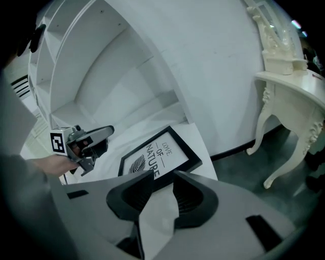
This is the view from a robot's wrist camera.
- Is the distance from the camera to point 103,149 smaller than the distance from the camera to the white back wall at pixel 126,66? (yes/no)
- yes
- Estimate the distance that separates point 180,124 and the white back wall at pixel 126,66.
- 40.8 cm
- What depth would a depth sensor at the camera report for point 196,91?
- 34.5 cm
